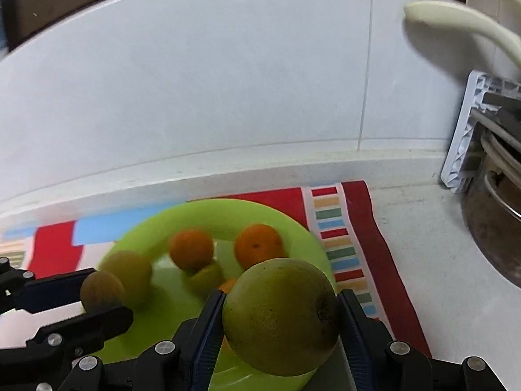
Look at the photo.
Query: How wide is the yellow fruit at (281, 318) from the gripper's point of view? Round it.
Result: Just about 4 centimeters.
